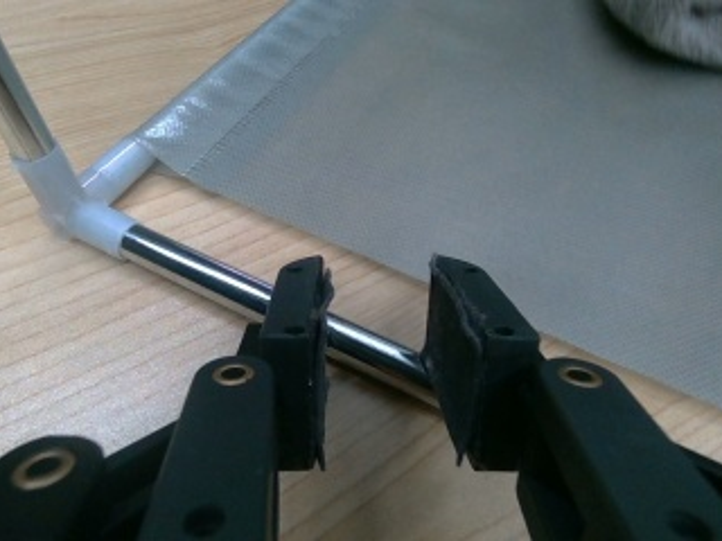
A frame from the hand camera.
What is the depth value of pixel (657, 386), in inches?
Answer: Somewhere near 4.8 inches.
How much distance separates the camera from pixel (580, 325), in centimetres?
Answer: That's 13.0 centimetres.
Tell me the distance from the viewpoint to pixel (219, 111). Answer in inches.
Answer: 6.6 inches.
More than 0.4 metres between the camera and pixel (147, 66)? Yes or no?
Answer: no
